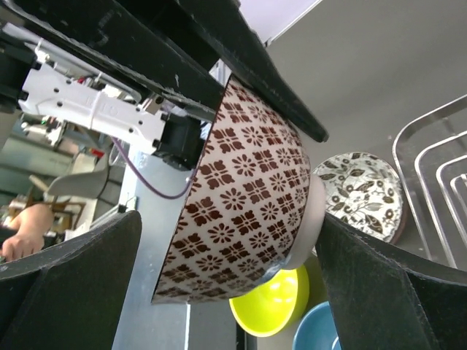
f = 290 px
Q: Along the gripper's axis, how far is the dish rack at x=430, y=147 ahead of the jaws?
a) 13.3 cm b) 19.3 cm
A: a)
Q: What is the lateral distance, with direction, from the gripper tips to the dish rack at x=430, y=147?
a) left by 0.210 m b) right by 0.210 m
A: b)
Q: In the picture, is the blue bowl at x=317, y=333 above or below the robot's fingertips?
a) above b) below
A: b)
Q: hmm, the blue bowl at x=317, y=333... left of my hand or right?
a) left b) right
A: b)
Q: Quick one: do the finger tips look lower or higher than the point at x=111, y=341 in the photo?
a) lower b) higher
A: b)
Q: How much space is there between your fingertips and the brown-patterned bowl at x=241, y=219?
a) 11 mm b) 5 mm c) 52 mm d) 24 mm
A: c)
